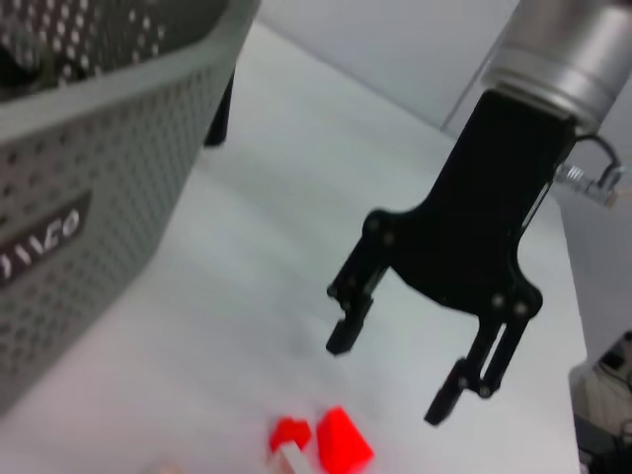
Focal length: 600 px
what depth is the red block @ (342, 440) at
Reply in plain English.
30.6cm.
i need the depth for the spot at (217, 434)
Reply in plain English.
Around 29.5cm.
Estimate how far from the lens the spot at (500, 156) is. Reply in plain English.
It's 26.2cm away.
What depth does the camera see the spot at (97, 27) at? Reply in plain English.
Maybe 35.7cm.
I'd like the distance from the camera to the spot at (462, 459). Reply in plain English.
About 35.8cm from the camera.
